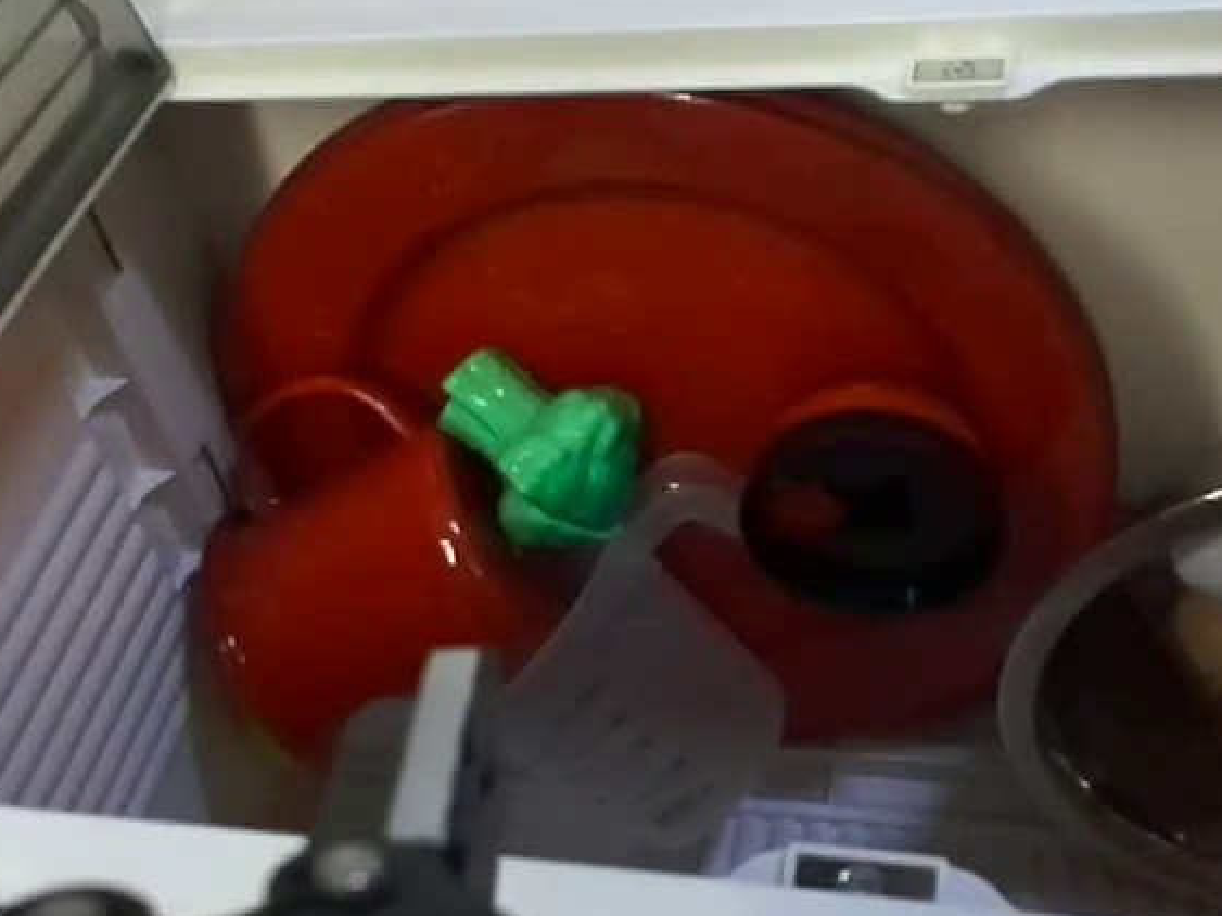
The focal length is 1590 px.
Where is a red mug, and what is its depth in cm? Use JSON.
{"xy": [361, 574], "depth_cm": 44.6}
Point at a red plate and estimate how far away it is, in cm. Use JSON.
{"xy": [719, 252], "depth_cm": 41.0}
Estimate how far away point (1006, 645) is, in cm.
45.5
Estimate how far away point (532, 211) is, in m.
0.411
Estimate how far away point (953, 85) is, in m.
0.322
